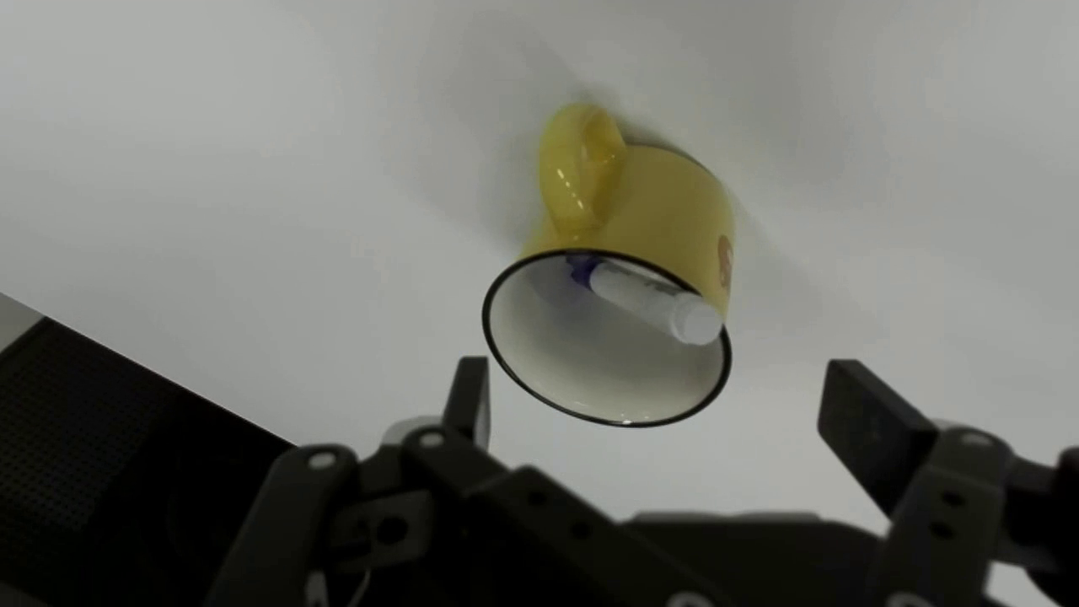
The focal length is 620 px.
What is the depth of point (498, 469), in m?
0.104
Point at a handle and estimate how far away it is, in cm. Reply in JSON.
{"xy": [582, 146], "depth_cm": 21.8}
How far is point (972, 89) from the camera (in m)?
0.216
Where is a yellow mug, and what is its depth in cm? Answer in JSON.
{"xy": [638, 205], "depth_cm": 22.7}
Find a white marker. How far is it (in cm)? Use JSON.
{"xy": [672, 308], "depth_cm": 19.1}
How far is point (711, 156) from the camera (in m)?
0.262
